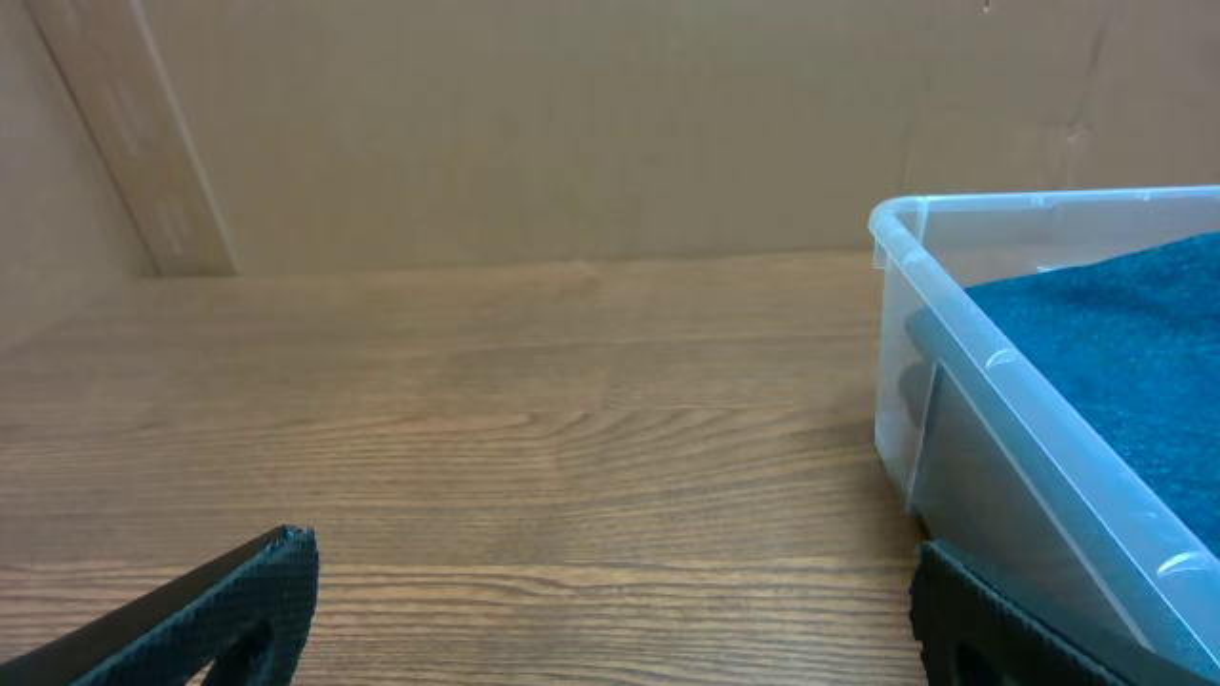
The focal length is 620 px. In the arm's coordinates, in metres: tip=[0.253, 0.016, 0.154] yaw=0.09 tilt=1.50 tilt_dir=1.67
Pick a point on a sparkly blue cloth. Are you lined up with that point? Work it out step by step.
Sparkly blue cloth: pixel (1112, 322)
Spot straight below the gripper: below the image
Gap right in the image ≈ 0.200 m
Gap up in the image ≈ 0.154 m
Image right, in the arm's axes = (cos(yaw), sin(yaw)) = (cos(0.09), sin(0.09)) = (0.996, 0.090)
Image up, in the arm's axes = (-sin(yaw), cos(yaw)) = (-0.090, 0.996)
Move = gap right × image right + gap up × image up = 0.200 × (0.996, 0.090) + 0.154 × (-0.090, 0.996) = (0.185, 0.171) m
Target = tip + move = (0.253, 0.016) + (0.185, 0.171) = (0.438, 0.187) m
Distance to move = √(0.185² + 0.171²) = 0.252 m
Lined up (within 0.02 m)? 0.252 ≥ 0.02, so no
